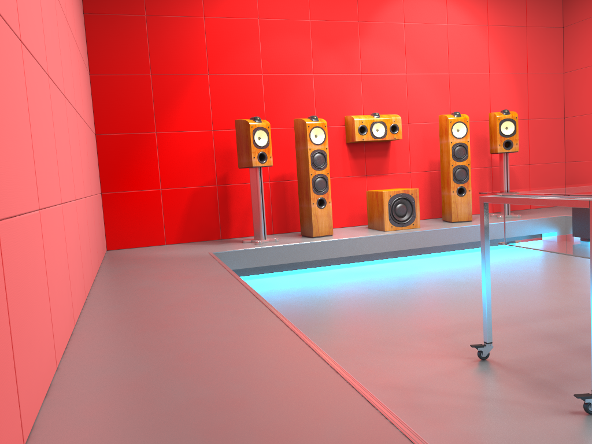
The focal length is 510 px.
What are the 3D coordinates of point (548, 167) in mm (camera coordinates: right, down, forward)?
(2859, -619, 5809)

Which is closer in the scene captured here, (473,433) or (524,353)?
(473,433)

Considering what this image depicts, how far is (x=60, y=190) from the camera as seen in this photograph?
204 centimetres

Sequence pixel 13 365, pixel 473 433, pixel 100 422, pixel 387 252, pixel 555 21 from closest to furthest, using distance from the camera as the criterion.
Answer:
pixel 13 365 → pixel 100 422 → pixel 473 433 → pixel 387 252 → pixel 555 21

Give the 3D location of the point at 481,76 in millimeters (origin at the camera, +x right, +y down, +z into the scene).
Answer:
(1981, -1556, 5463)

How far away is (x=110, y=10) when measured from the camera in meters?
4.33

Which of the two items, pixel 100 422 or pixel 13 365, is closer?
pixel 13 365

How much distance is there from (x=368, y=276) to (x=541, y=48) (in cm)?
363

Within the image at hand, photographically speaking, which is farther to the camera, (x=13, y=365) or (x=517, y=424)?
(x=517, y=424)

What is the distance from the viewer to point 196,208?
183 inches

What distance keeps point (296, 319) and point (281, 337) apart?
1.11 m

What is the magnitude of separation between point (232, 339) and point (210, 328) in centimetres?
18

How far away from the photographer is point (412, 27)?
5180 mm

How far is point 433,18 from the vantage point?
5245 millimetres

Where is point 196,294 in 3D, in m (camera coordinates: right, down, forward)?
(-0.49, 0.36, 2.53)

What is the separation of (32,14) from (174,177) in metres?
2.85

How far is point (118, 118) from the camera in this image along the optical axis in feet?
14.5

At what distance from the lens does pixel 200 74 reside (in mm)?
4590

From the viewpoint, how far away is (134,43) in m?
4.40

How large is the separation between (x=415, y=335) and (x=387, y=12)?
3.72m

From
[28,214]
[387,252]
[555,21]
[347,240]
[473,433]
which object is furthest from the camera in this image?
[555,21]

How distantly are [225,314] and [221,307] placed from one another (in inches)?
4.5

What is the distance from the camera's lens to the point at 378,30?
5.07 m
